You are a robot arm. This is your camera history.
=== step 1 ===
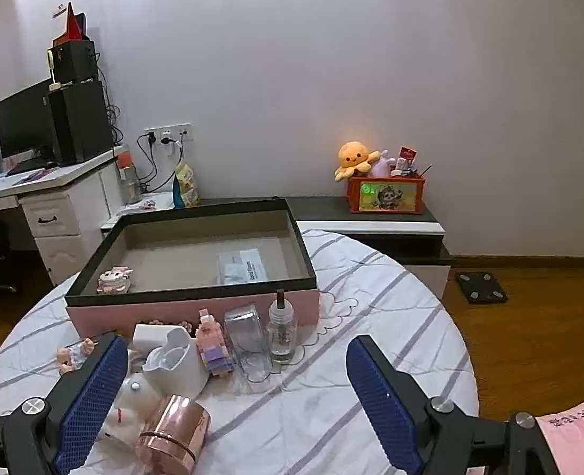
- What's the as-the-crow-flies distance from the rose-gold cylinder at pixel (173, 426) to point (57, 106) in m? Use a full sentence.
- The direct distance between the rose-gold cylinder at pixel (173, 426) and point (57, 106) works out to 1.450 m.
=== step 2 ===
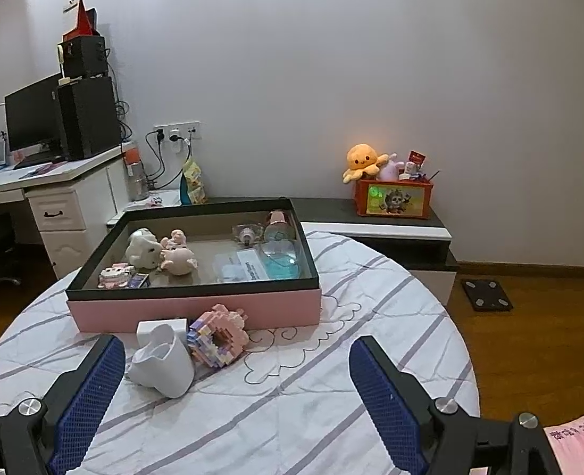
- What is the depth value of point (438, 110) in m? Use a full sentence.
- The estimated depth of point (438, 110) from the camera is 1.349 m.
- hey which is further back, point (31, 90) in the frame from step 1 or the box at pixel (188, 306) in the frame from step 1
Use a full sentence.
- Comparing the box at pixel (188, 306) in the frame from step 1 and point (31, 90) in the frame from step 1, the more distant object is point (31, 90) in the frame from step 1.
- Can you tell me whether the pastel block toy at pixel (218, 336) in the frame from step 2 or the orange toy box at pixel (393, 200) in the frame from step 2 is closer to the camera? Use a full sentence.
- From the camera's viewpoint, the closer of the pastel block toy at pixel (218, 336) in the frame from step 2 and the orange toy box at pixel (393, 200) in the frame from step 2 is the pastel block toy.
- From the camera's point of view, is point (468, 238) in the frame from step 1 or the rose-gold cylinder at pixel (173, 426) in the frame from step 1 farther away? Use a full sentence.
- Of the rose-gold cylinder at pixel (173, 426) in the frame from step 1 and point (468, 238) in the frame from step 1, the one farther from the camera is point (468, 238) in the frame from step 1.
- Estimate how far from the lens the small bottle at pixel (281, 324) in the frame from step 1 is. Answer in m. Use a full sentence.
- The estimated depth of the small bottle at pixel (281, 324) in the frame from step 1 from the camera is 0.294 m.
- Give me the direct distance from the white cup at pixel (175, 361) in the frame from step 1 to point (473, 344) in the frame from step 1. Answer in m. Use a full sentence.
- The actual distance between the white cup at pixel (175, 361) in the frame from step 1 and point (473, 344) in the frame from step 1 is close to 1.335 m.
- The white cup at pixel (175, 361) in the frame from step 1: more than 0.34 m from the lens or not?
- No.
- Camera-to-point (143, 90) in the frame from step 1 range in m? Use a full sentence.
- The depth of point (143, 90) in the frame from step 1 is 1.367 m.
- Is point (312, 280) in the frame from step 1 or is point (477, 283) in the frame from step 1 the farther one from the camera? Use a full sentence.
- Of point (312, 280) in the frame from step 1 and point (477, 283) in the frame from step 1, the one sitting further away is point (477, 283) in the frame from step 1.
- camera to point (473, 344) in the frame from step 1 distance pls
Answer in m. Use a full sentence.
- The distance between the lens and point (473, 344) in the frame from step 1 is 1.197 m.
